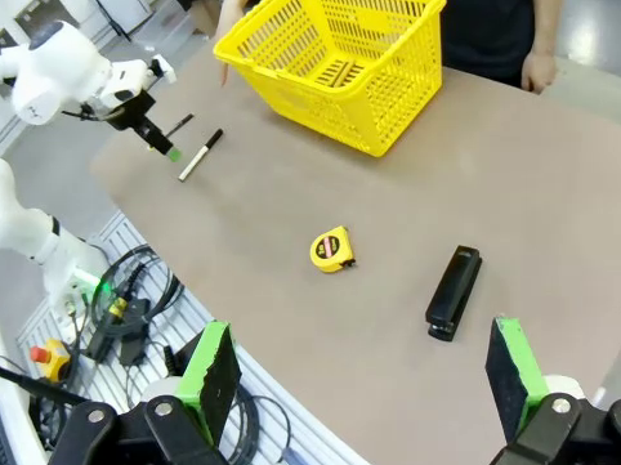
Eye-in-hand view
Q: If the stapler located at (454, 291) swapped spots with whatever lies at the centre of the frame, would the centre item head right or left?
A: right
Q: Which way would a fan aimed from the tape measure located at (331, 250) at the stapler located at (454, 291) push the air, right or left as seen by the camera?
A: right
